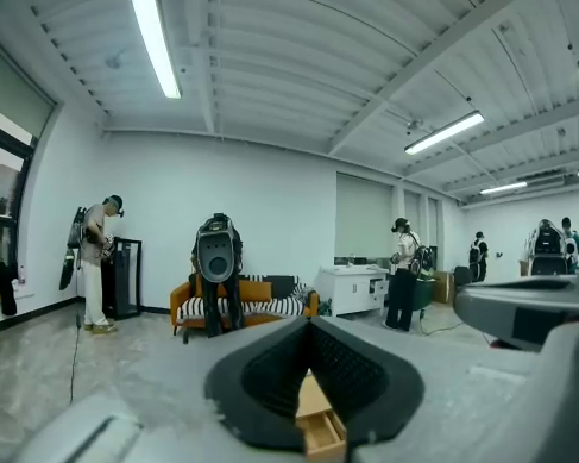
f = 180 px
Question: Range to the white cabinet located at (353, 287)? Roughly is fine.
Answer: 2.4 metres

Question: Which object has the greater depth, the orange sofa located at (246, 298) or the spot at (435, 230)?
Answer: The spot at (435, 230)

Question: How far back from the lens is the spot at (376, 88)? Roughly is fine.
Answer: 1.5 metres

